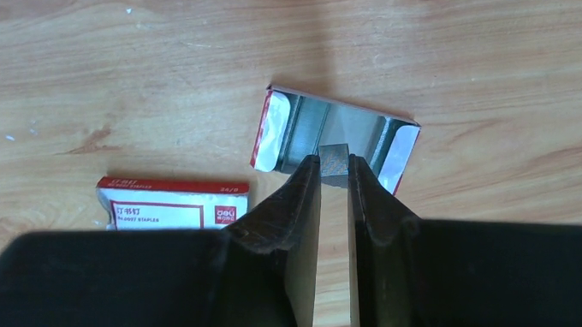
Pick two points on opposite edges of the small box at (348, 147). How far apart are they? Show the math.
Actual size ≈ 6.8 cm
Opposite edges: (259, 126), (406, 161)
Size in pixels = √((406 - 259)² + (161 - 126)²) = 151 px
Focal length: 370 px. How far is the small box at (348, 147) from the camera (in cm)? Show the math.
Distance = focal length × actual size / size in pixels = 370 × 6.8 / 151 = 16.7 cm
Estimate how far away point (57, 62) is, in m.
0.153
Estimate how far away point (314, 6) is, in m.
0.153
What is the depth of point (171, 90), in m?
0.161
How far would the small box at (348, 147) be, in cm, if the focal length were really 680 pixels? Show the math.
Distance = focal length × actual size / size in pixels = 680 × 6.8 / 151 = 30.6 cm
